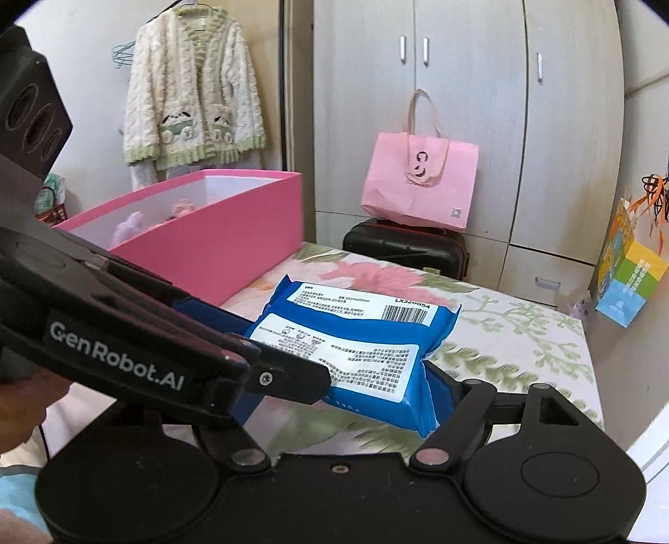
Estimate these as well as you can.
<question>What's the depth of the open pink box at 218,234 in this frame?</question>
<answer>0.287 m or so.</answer>
<question>Does point 300,122 appear closer to the camera than point 248,296 in this picture? Write 1 for yes and 0 for no.</question>
<answer>0</answer>
<question>I want to know how far point 465,176 is from the camera.</question>
<answer>The camera is 0.754 m from point 465,176.</answer>
